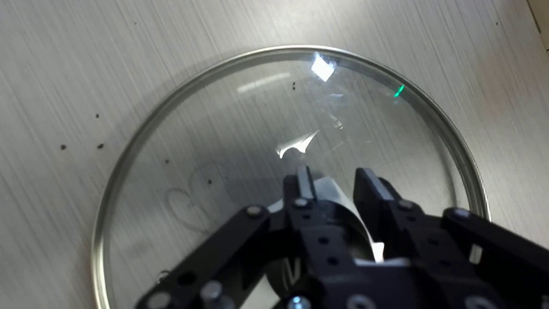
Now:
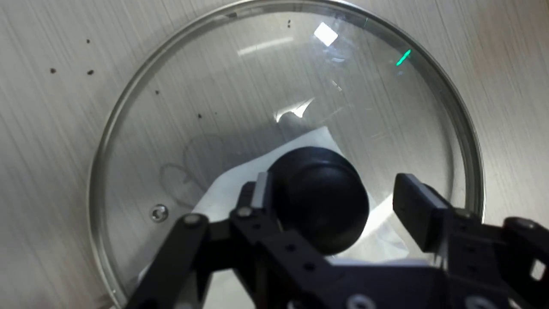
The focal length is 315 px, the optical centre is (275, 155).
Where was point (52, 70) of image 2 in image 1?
[62, 146]
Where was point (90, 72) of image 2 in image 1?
[100, 146]
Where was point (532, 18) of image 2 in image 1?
[531, 63]
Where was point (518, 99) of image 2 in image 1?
[523, 143]
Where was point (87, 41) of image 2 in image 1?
[96, 116]
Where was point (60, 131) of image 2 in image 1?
[71, 204]
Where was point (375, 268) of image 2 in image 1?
on the gripper
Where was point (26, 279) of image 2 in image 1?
out of view
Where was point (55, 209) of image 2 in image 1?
[68, 283]
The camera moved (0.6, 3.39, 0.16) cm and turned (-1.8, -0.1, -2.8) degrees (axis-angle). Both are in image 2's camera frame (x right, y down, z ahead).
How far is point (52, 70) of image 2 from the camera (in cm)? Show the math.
Match in image 1: (62, 146)
Lens distortion: small
Without the rotation = (62, 146) rotated by (1.8, 0.1, 2.8) degrees = (63, 126)
Disparity in y = 126 - 70 = 56 px
Pixels from centre = 126 - 155 = -29 px
Depth = (focal length · move down - pixels from centre · move ahead) / disparity = (315 · 3.39 - (-29) · 0.16) / 56 = (1067.85 - (-4.64)) / 56 = 1072.49 / 56 = 19.2 cm
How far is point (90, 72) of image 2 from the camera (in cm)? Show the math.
Match in image 1: (100, 146)
Lens distortion: small
Without the rotation = (100, 146) rotated by (1.8, 0.1, 2.8) degrees = (101, 128)
Disparity in y = 128 - 72 = 56 px
Pixels from centre = 128 - 155 = -27 px
Depth = (focal length · move down - pixels from centre · move ahead) / disparity = (315 · 3.39 - (-27) · 0.16) / 56 = (1067.85 - (-4.32)) / 56 = 1072.17 / 56 = 19.1 cm
